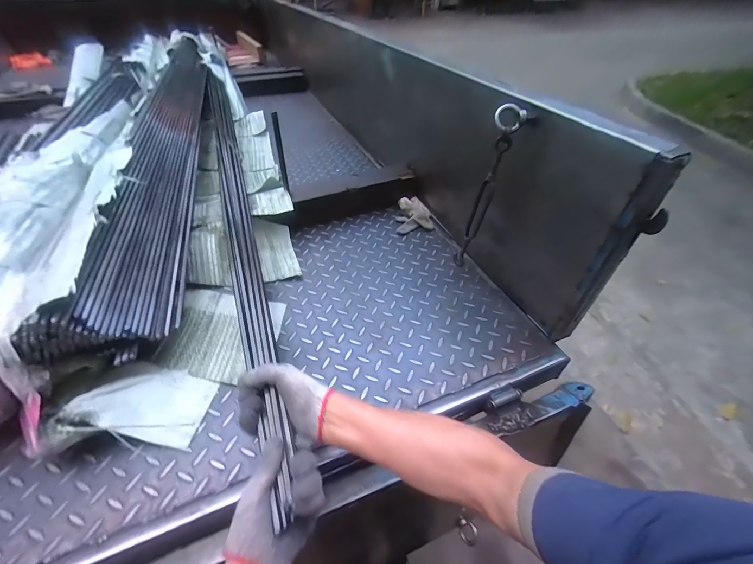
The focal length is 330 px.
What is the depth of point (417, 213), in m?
0.95
